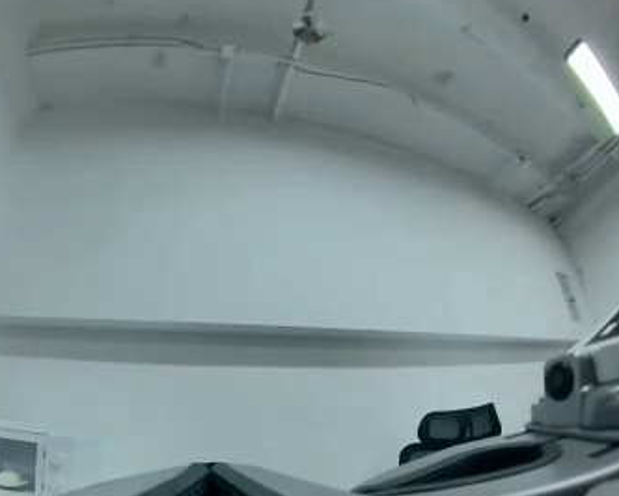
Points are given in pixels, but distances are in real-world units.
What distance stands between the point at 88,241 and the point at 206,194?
667mm

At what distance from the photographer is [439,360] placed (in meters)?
1.699

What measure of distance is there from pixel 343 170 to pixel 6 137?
7.308ft

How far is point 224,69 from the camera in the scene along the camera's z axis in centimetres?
176.5

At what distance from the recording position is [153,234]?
1.230 meters

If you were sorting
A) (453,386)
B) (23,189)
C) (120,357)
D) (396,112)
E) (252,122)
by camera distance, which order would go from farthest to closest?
(396,112) > (252,122) > (453,386) > (23,189) > (120,357)

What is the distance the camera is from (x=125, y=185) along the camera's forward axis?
133.8 centimetres

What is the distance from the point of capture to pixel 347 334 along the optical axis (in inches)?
55.84

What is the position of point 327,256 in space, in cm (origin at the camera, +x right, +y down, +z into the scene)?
(9.4, 4.3, 156.6)

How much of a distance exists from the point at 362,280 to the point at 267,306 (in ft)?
1.909

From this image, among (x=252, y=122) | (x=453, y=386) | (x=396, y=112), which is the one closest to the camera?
(x=453, y=386)

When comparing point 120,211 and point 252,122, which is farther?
point 252,122

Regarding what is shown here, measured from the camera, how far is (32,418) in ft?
2.119

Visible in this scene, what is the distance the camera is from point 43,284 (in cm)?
87.0

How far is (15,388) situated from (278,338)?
131.5 centimetres

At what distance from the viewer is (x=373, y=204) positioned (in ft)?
6.604

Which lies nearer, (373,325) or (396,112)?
(373,325)

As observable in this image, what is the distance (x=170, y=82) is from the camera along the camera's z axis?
1.795 metres

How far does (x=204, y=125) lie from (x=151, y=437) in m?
1.932

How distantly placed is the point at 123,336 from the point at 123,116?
1563mm

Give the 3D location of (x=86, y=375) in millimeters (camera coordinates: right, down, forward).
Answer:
(-947, 522, 864)

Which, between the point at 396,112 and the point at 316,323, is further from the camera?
the point at 396,112

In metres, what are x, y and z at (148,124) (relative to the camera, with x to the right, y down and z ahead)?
(-1.004, -0.902, 1.701)
